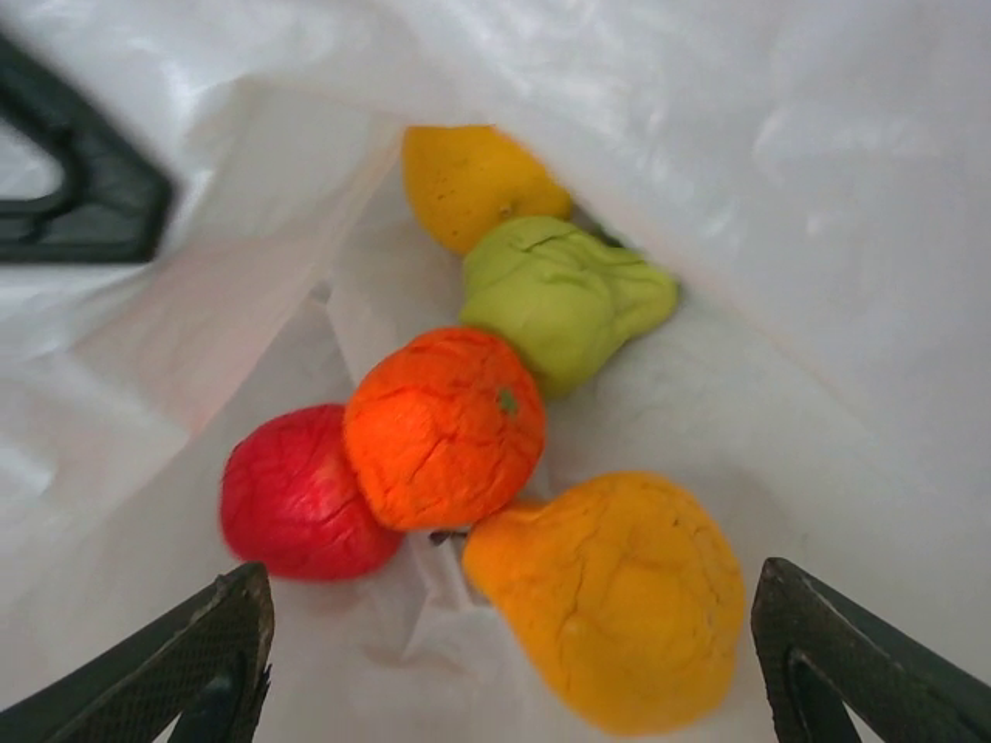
Wedging a spacer between the yellow fruit near (468, 183) and the yellow-orange pear near (617, 599), should it be placed just right or left of the yellow-orange pear near (617, 599) in the image?
Answer: Left
Suppose we store range-from-camera for the yellow fruit near (468, 183) and the yellow-orange pear near (617, 599). Which gets the minimum of the two ranges, the yellow-orange pear near (617, 599) or the yellow fruit near (468, 183)?
Answer: The yellow-orange pear
From the wrist camera's view, on which side of the gripper, right or left, could another object sit without sharing the red apple's side?
Answer: Right
Suppose the green pear near (565, 299) got nudged directly toward the red apple. Would it move to the left or right in the image?
Answer: Left
If I put my fingers on the right side of the yellow-orange pear near (617, 599), from the camera's view, are they between the yellow-orange pear near (617, 599) and the yellow fruit near (468, 183)?
Answer: No
